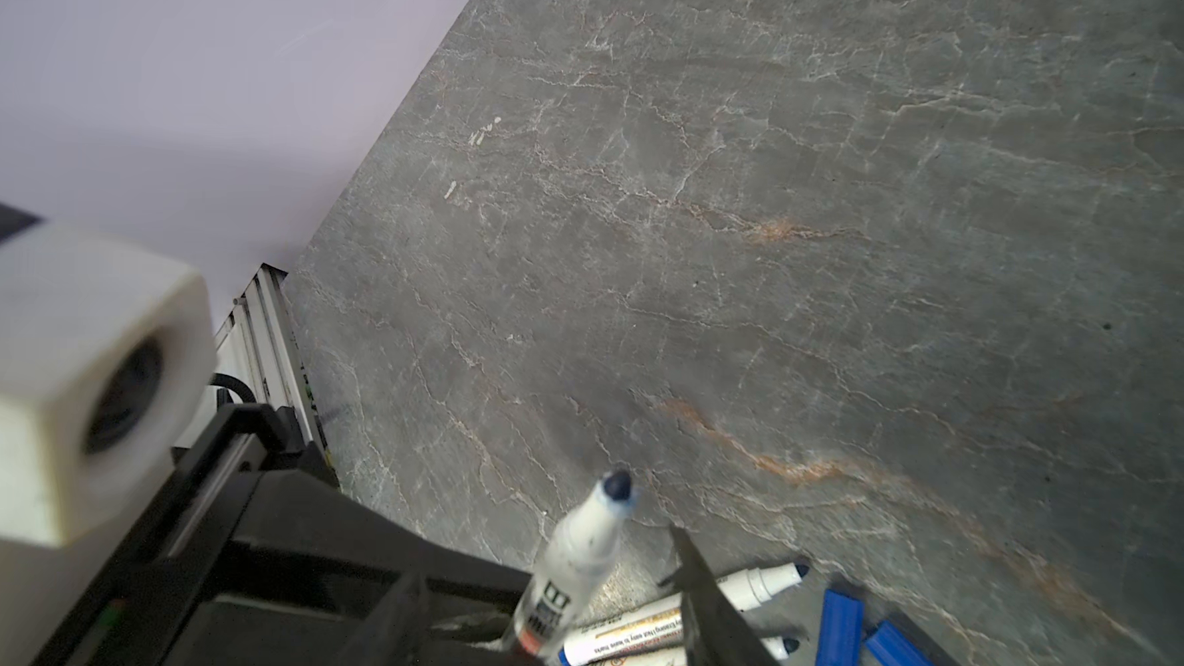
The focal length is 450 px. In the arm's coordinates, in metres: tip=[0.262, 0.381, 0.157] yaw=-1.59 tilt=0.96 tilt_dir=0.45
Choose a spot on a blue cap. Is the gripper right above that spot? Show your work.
Blue cap: at (840, 612)
Spot straight below the gripper: (554, 592)
Error right in the image ≈ 0.046 m
Error up in the image ≈ -0.018 m
Image right, in the arm's axes = (cos(yaw), sin(yaw)) = (cos(-1.59), sin(-1.59)) = (-0.019, -1.000)
Image up, in the arm's axes = (-sin(yaw), cos(yaw)) = (1.000, -0.019)
Move = error right * image right + error up * image up = 0.046 * (-0.019, -1.000) + (-0.018) * (1.000, -0.019) = (-0.019, -0.046) m
Goal = tip + move = (0.262, 0.381) + (-0.019, -0.046) = (0.243, 0.335) m
Length of the move = sqrt((-0.019)^2 + (-0.046)^2) = 0.050 m
Lined up (within 0.02 m)? 0.050 >= 0.02, so no
